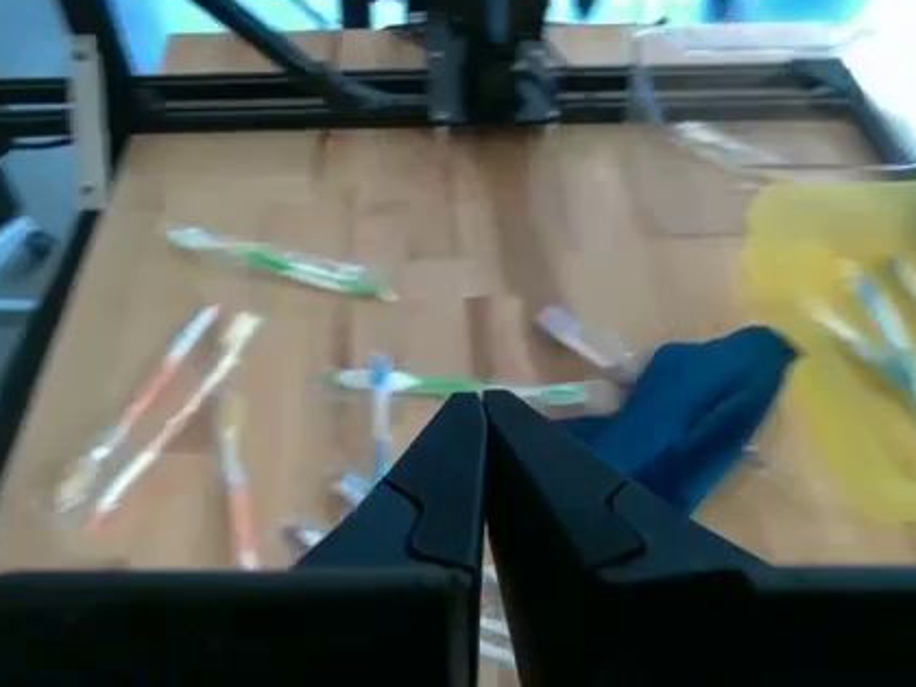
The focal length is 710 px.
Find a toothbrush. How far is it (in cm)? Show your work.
Position in the image: (83, 476)
Edge pixels: (59, 508), (208, 307)
Apparent size = √((208 - 59)² + (508 - 307)²) = 250 px
Actual size ≈ 17.2 cm
Distance from the camera = focal length × actual size / apparent size = 710 × 17.2 / 250 = 48.8 cm
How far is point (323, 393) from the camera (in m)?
0.504
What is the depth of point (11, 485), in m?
0.458
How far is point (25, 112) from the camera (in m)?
0.695
